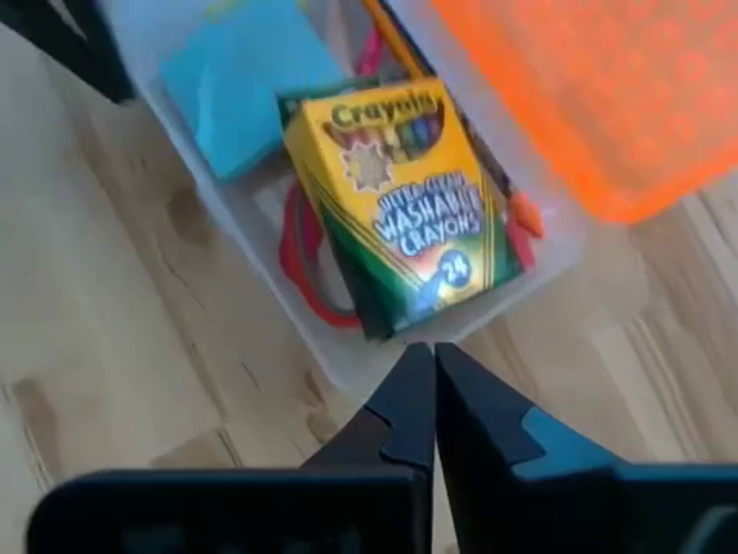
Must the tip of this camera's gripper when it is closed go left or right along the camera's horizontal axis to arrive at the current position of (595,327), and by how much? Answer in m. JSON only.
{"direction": "right", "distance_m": 0.100}

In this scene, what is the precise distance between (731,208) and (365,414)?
27.0 centimetres

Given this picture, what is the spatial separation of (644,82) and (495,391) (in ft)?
0.820

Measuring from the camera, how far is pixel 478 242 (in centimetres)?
20.7

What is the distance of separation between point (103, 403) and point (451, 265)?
0.585ft

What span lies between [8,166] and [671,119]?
1.116ft

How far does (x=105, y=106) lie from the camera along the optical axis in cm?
25.6

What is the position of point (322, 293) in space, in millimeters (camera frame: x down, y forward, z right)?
(8, 245, -23)

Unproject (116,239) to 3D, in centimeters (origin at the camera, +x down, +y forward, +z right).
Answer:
(-1.9, 25.0, -12.4)

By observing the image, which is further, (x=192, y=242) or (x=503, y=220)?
(x=192, y=242)

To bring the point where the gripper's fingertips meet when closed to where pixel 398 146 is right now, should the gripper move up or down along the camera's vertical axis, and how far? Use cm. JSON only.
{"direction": "up", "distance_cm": 7.1}

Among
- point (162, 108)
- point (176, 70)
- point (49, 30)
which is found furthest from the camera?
point (162, 108)

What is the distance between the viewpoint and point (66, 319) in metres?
0.246

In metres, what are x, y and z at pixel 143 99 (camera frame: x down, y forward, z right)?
(-0.090, 0.256, -0.114)

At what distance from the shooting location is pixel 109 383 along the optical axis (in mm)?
243

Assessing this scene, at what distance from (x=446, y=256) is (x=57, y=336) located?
191mm

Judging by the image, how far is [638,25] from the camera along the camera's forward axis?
25.8 cm

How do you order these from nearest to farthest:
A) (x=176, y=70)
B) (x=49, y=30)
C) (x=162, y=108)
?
(x=49, y=30) → (x=176, y=70) → (x=162, y=108)

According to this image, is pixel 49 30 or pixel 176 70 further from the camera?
pixel 176 70

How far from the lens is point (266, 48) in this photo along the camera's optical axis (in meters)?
0.222

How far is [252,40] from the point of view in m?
0.222

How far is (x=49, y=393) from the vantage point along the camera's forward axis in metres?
0.243

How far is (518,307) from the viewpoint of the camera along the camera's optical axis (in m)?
0.246

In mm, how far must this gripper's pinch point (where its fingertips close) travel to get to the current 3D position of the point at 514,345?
149

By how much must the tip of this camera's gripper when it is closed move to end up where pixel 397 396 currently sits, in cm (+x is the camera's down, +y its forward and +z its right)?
(0.0, -3.1, -1.1)

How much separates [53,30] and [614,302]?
0.891ft
